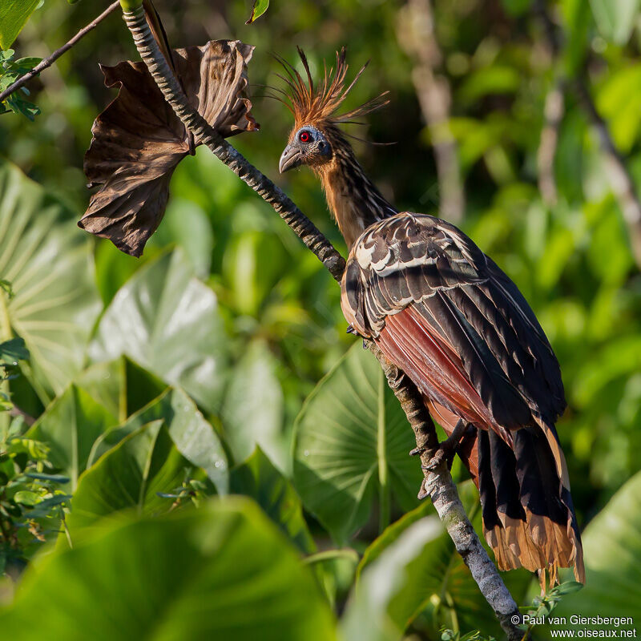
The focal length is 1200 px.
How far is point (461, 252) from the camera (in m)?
1.17
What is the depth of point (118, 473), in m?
1.16
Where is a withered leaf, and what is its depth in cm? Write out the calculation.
Pixel: (158, 136)
Opposite edges: (87, 231), (228, 40)
Size in the image = sqrt((228 - 87)^2 + (231 - 40)^2) = 237 px
Actual size ≈ 20.9 cm
Depth = focal length * actual size / size in the image = 1200 * 20.9 / 237 = 105.8 cm
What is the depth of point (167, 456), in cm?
117.5
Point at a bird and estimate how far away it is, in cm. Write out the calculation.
Pixel: (447, 332)
Opposite edges: (283, 59), (583, 580)
Size in the image = sqrt((583 - 283)^2 + (580 - 59)^2) = 601 px
Actual size ≈ 56.5 cm
Depth = focal length * actual size / size in the image = 1200 * 56.5 / 601 = 112.8 cm
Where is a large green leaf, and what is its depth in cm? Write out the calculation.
Pixel: (353, 447)
Opposite edges: (344, 542), (356, 344)
Size in the image = sqrt((356 - 344)^2 + (542 - 344)^2) = 198 px
Actual size ≈ 21.8 cm
Depth = focal length * actual size / size in the image = 1200 * 21.8 / 198 = 132.1 cm
